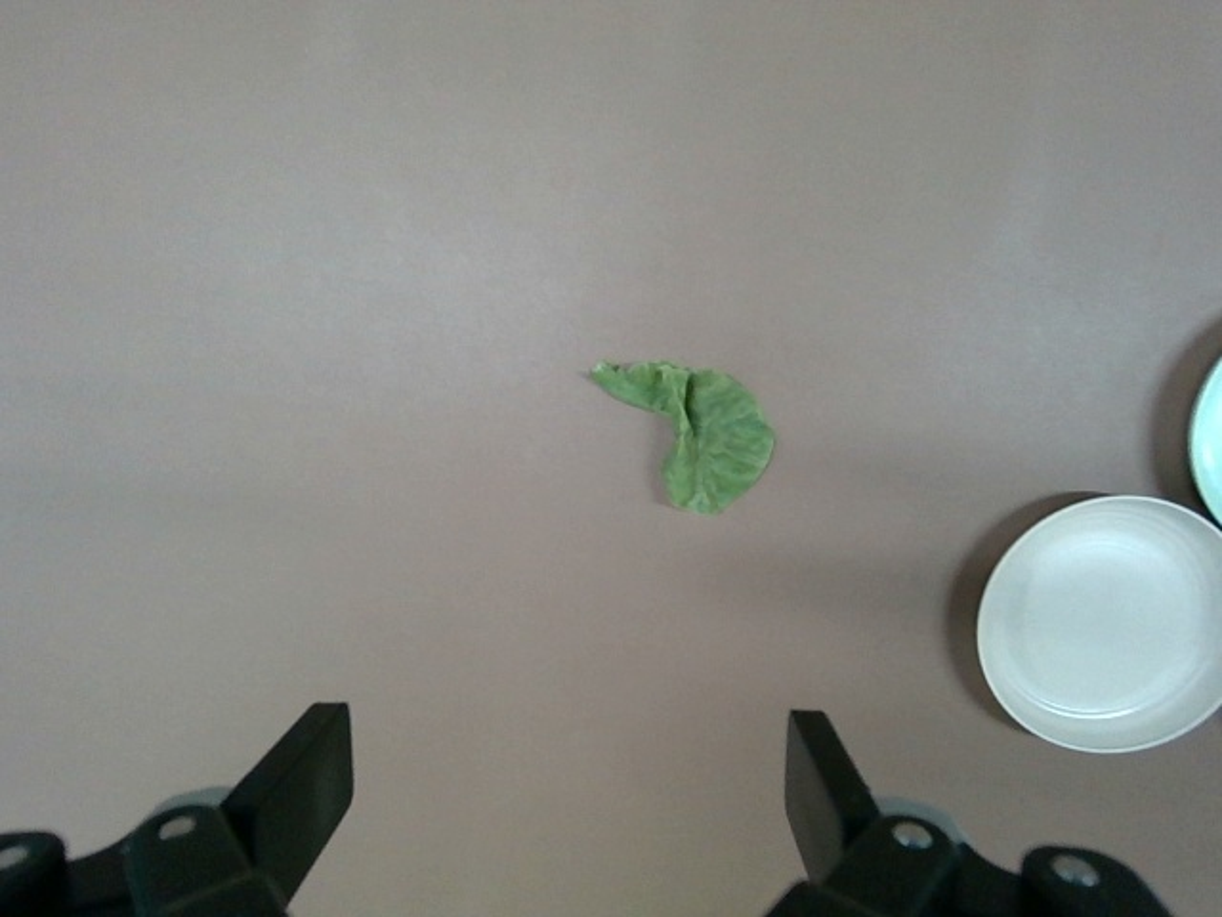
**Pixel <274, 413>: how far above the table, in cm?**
0.0

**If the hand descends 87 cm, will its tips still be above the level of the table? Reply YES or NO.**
NO

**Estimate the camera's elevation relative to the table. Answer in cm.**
56.6

